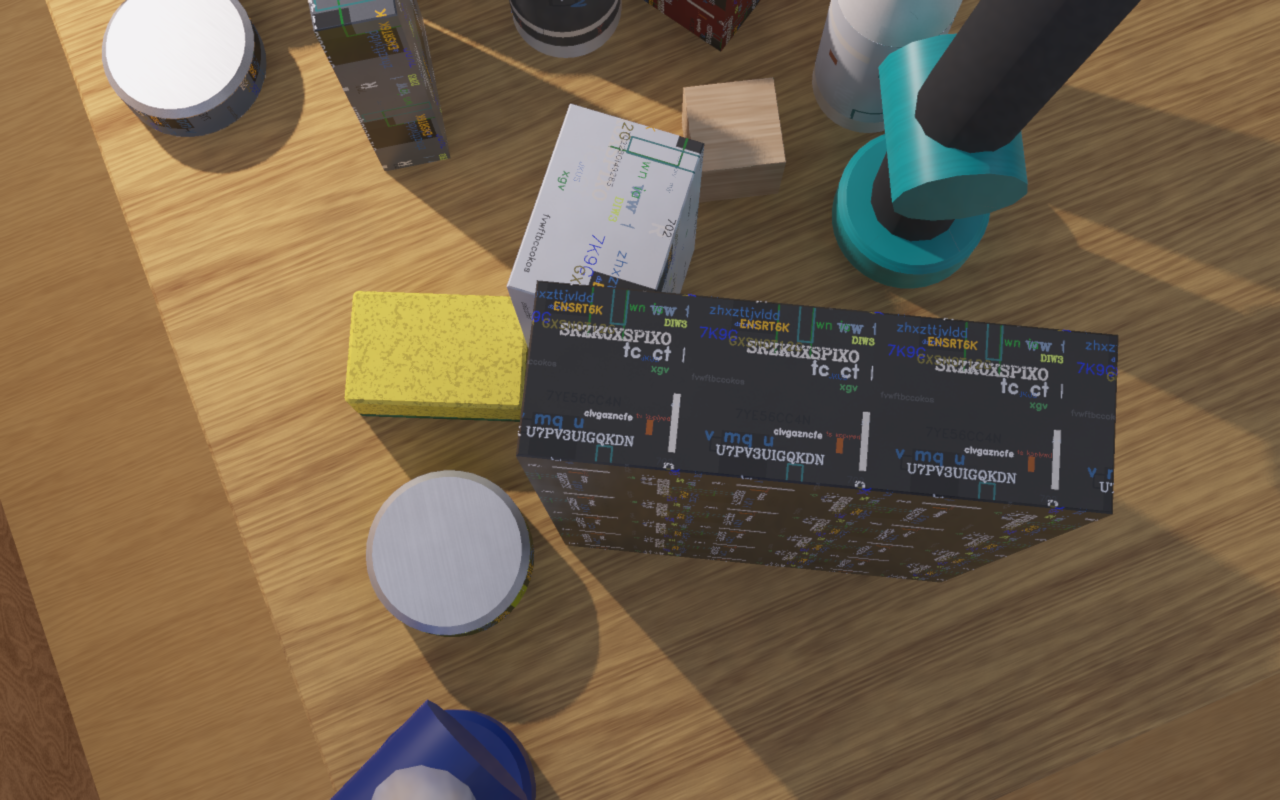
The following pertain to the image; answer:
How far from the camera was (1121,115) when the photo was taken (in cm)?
81.8

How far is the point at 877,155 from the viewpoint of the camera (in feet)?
2.549

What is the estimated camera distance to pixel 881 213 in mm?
757

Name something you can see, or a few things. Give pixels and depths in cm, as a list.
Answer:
- sponge (435, 357): 75.2 cm
- box (611, 211): 64.2 cm

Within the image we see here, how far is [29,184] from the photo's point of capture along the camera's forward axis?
1.513 m

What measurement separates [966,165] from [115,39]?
1.553ft

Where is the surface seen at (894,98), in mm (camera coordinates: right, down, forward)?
(119, -141, 667)

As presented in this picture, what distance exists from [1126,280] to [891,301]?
0.433 feet

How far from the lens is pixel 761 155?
0.763m

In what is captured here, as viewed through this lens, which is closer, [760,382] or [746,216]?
[760,382]

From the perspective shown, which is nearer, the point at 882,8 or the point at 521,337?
the point at 882,8

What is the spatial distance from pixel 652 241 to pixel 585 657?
0.792ft

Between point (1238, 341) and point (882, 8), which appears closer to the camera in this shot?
point (882, 8)

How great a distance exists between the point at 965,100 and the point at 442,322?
29.8 centimetres

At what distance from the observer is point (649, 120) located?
0.819 m

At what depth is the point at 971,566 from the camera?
674 mm

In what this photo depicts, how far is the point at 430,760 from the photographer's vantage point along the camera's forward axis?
0.607 meters

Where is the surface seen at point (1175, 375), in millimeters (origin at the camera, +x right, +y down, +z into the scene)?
(295, -13, 786)
